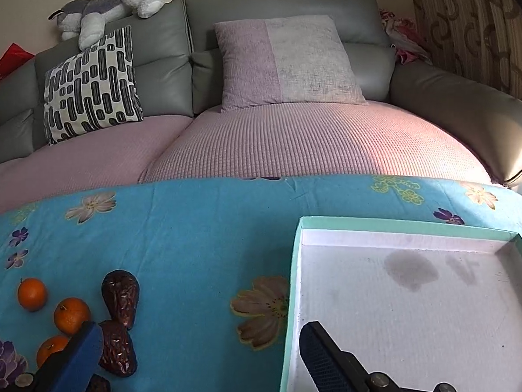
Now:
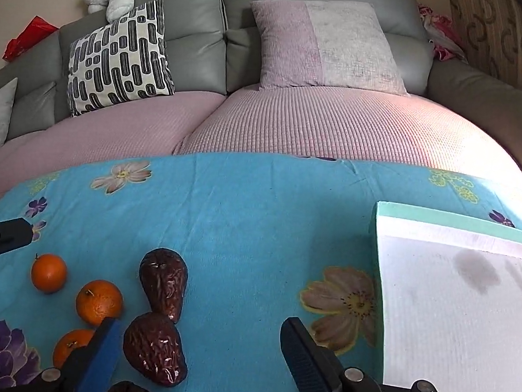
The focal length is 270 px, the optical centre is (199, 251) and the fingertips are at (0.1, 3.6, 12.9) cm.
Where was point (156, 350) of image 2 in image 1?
[110, 347]
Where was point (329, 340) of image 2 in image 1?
[253, 338]
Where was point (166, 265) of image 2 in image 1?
[120, 283]
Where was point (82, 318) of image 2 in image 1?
[59, 328]
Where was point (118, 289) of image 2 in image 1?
[86, 304]
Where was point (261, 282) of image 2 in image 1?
[199, 293]
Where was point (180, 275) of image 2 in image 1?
[132, 291]
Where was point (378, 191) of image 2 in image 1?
[314, 204]
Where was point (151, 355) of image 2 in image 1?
[107, 352]
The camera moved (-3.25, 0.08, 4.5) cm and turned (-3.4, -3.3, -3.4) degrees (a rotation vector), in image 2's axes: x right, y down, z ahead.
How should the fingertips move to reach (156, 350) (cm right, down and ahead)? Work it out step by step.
In image 1: (110, 347)
Lens distortion: too large to triangulate
Depth ~ 13.8 cm
Right of the camera ~ -2.3 cm
Down from the camera ~ 5.4 cm
Offset = (right, down, depth) - fingertips = (-2.3, 5.4, 13.8) - (0.1, 3.6, 12.9) = (-2.4, 1.8, 0.9) cm
Between the fingers? no
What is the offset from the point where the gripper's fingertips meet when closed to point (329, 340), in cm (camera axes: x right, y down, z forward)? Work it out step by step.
In image 1: (253, 338)
Lens distortion: too large to triangulate
Depth ~ 14.4 cm
Right of the camera ~ 8.0 cm
Down from the camera ~ 5.5 cm
Offset = (right, down, depth) - fingertips = (8.0, 5.5, 14.4) - (0.1, 3.6, 12.9) = (7.9, 1.9, 1.5) cm
Between the fingers? no
